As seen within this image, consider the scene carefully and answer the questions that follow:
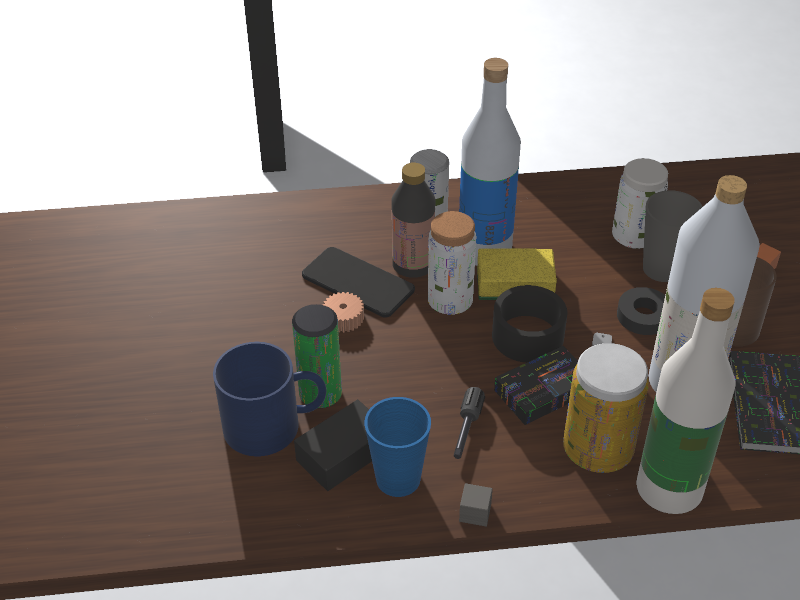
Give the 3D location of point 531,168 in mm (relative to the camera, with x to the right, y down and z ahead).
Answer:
(318, -318, 2813)

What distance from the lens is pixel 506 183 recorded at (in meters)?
1.51

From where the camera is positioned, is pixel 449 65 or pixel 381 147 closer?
pixel 381 147

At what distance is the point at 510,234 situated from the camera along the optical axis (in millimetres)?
1586

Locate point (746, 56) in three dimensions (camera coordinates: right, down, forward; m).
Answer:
(0.943, -0.663, 3.164)

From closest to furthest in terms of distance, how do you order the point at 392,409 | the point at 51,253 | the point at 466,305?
1. the point at 392,409
2. the point at 466,305
3. the point at 51,253

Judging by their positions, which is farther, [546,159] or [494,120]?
[546,159]

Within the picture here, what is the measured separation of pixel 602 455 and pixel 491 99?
457 mm

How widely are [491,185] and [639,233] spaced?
0.24m

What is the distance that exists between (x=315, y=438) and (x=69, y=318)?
41.5cm

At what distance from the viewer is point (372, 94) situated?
9.980 feet

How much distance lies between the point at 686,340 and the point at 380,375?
0.38m

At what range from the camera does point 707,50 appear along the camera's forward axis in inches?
125.44

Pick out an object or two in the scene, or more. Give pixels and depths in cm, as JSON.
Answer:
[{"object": "jar", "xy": [635, 199], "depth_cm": 156.5}, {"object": "cube", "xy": [475, 504], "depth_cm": 128.0}]

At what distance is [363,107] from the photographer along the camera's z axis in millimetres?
3000

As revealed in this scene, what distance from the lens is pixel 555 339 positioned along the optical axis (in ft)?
4.79

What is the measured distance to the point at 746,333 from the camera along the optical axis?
1477mm

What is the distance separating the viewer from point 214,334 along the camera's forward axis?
1513mm
